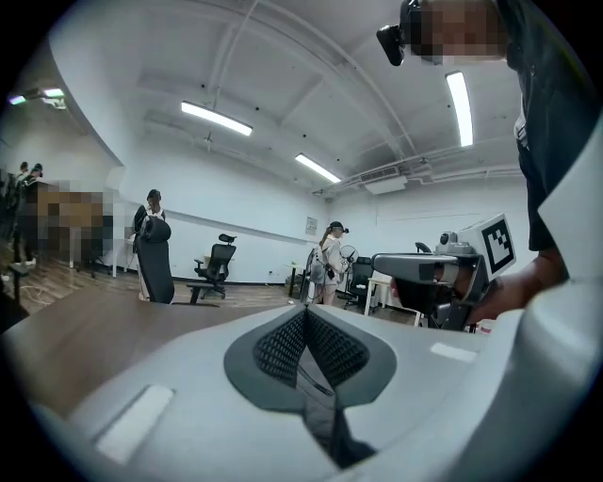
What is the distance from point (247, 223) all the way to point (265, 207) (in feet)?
2.059

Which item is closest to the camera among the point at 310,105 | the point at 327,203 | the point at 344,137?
the point at 310,105

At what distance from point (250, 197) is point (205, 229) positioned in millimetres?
1277

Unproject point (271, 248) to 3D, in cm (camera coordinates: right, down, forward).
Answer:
(-85.6, 29.9, 370.7)

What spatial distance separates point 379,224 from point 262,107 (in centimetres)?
359.0

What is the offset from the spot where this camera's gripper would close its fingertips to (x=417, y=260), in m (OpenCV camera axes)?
(0.109, -0.029, 0.013)

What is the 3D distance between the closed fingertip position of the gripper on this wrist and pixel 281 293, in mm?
3449

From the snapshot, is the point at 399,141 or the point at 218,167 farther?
the point at 218,167

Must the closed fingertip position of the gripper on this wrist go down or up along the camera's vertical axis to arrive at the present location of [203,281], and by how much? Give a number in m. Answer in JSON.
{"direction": "down", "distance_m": 0.920}

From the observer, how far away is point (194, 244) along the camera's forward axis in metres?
2.591

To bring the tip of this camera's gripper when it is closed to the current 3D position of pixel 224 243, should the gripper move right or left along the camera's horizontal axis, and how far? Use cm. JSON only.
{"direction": "left", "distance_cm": 172.5}

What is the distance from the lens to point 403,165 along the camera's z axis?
248.6cm

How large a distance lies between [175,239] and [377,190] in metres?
4.729

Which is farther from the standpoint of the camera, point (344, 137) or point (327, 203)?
point (327, 203)

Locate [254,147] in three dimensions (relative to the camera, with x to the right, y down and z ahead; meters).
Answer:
(-1.130, -2.062, 2.856)

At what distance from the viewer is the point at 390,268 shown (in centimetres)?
14.7

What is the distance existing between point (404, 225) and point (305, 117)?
10.060 feet

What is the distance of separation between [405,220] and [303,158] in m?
2.634

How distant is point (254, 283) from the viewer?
3430 millimetres

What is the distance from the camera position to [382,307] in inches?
107.83

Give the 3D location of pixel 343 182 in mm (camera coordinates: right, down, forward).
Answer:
(1102, -1537, 3763)

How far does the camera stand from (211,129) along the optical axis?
2178 mm

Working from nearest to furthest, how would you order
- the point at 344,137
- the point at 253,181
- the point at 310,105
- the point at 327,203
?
the point at 310,105, the point at 344,137, the point at 253,181, the point at 327,203

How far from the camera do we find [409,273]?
0.423 ft

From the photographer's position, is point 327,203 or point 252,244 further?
point 327,203

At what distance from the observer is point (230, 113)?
1.912 m

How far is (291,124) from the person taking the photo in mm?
2313
